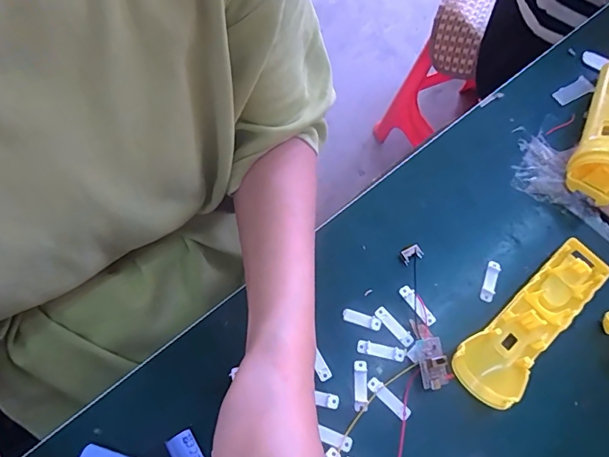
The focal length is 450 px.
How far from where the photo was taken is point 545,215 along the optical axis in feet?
1.372

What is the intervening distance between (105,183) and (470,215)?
12.32 inches

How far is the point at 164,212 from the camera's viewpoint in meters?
0.333

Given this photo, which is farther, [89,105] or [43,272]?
[43,272]

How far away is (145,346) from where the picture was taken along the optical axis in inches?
15.98

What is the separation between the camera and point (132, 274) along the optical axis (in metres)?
0.383

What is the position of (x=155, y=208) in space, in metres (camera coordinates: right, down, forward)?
(-0.106, -0.014, 0.322)

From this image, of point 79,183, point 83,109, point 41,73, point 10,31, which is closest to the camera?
point 10,31

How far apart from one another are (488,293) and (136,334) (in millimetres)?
306

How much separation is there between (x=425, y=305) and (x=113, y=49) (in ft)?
0.948

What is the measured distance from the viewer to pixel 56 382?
15.22 inches

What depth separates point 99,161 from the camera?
0.262 meters

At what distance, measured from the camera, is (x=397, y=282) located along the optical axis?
0.382 meters

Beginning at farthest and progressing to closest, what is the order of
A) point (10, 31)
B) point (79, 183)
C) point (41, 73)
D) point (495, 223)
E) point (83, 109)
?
point (495, 223)
point (79, 183)
point (83, 109)
point (41, 73)
point (10, 31)

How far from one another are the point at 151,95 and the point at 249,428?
0.613ft

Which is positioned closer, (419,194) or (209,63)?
(209,63)

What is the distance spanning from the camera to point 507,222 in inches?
16.31

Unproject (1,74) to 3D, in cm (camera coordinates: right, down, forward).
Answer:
(-13.2, -6.7, 19.5)

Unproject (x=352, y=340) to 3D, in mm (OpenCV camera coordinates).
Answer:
(38, 89, 358)

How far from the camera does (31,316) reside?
368 mm

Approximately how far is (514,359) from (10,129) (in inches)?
14.45

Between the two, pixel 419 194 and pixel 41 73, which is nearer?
pixel 41 73

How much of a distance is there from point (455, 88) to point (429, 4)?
0.381m
